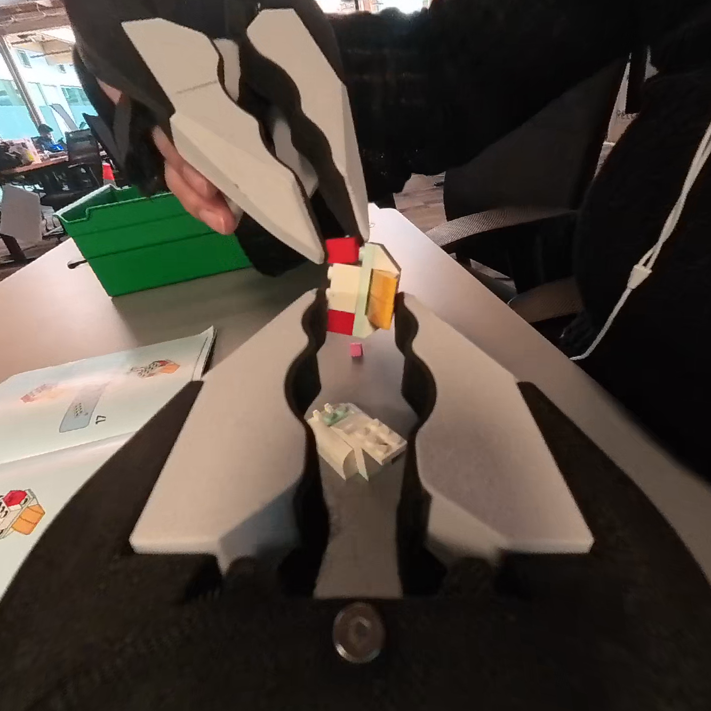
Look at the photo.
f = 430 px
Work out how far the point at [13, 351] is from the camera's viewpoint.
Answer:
42.0 cm
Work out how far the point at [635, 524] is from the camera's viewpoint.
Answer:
6.7 cm
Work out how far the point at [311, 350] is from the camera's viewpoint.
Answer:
10.5 cm
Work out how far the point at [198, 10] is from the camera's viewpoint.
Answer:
15.7 cm
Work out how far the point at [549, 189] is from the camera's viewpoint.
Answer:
76.1 cm
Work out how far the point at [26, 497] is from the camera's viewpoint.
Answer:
22.4 cm
